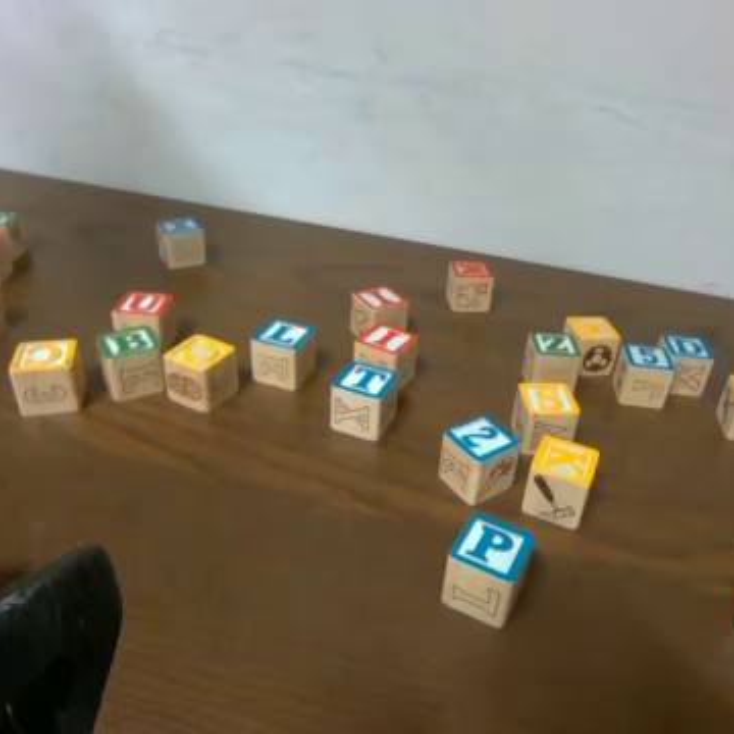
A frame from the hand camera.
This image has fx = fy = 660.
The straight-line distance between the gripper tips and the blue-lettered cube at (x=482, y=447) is 239 mm.
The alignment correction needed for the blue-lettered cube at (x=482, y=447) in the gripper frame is 16 mm right and 105 mm down.
